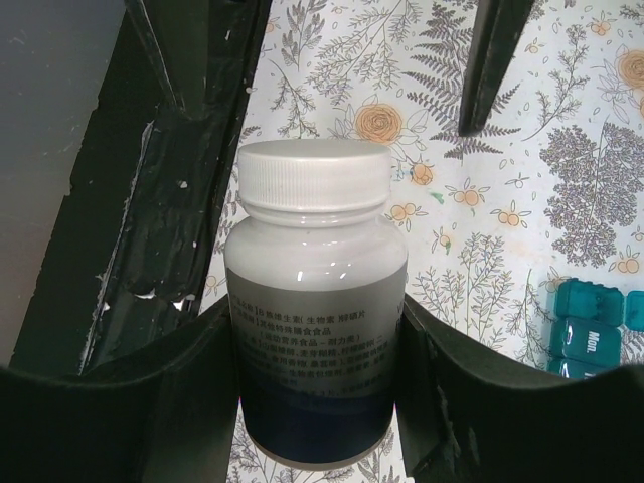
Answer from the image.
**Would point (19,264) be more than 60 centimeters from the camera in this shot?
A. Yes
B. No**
B

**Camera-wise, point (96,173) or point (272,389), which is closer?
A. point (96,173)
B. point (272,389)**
B

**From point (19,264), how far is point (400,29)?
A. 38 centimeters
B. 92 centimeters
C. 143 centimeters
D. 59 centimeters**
A

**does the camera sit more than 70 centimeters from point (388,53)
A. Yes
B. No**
B

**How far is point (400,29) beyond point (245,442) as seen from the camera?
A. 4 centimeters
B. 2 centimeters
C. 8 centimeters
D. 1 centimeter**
C

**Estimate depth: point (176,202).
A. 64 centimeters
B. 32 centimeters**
B

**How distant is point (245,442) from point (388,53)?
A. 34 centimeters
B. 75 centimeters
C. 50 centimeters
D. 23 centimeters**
A

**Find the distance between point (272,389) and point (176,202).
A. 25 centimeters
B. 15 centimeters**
A

